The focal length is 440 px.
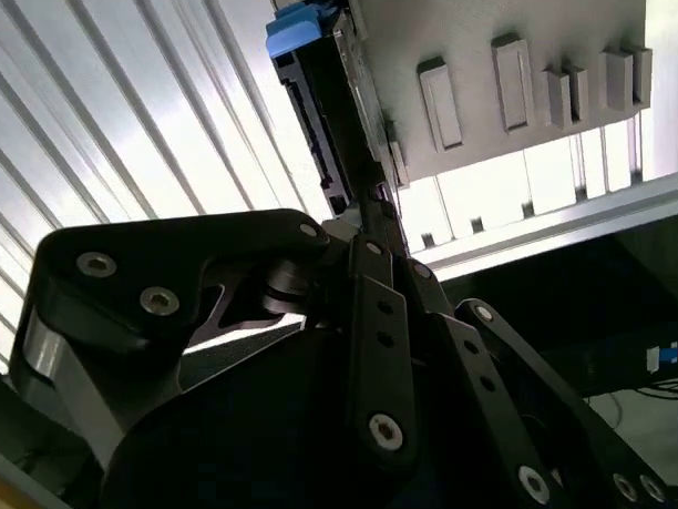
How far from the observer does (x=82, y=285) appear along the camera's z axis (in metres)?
0.070

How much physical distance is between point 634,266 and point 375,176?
121.6 cm

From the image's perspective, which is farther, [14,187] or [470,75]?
[14,187]

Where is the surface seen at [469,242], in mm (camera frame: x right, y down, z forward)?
(105, -10, 354)

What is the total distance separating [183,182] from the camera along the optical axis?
333 millimetres

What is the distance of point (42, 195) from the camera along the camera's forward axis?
13.42 inches

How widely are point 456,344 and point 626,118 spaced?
0.280m

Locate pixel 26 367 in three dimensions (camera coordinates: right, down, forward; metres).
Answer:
(-0.058, 0.021, 0.081)

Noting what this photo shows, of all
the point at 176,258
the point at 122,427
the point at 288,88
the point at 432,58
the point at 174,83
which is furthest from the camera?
the point at 174,83

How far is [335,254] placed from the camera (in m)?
0.120

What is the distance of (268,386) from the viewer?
73 millimetres

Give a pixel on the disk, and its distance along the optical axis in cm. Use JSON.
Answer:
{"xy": [319, 108], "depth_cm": 14.7}

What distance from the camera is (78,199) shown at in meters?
0.342

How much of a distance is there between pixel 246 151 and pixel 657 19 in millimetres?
275

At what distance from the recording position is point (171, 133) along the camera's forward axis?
1.024 feet

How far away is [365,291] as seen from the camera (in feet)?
0.315

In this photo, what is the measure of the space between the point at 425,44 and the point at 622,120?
144 mm

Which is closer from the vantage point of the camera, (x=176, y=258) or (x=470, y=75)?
(x=176, y=258)
